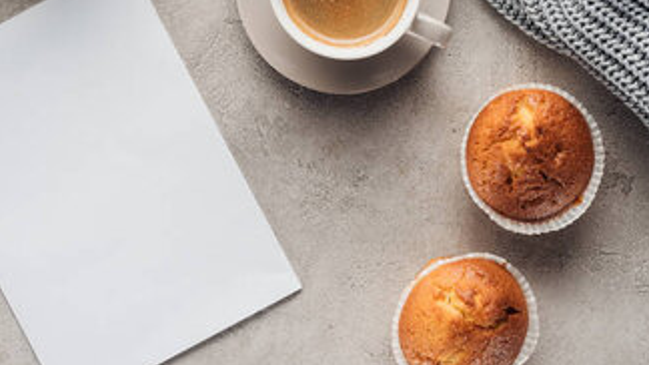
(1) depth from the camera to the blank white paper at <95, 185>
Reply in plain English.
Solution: From the lens, the blank white paper at <95, 185> is about 78.8 cm away.
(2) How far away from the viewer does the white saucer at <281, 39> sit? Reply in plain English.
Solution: Along the camera's viewing axis, the white saucer at <281, 39> is 77.3 cm out.
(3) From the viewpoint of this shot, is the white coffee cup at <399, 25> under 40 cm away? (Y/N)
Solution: N.
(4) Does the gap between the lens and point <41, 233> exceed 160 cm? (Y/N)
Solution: N.
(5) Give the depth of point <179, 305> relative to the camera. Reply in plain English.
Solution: Seen from the camera, point <179, 305> lies at a depth of 78.7 cm.
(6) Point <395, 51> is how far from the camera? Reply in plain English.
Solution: Point <395, 51> is at a depth of 76.7 cm.
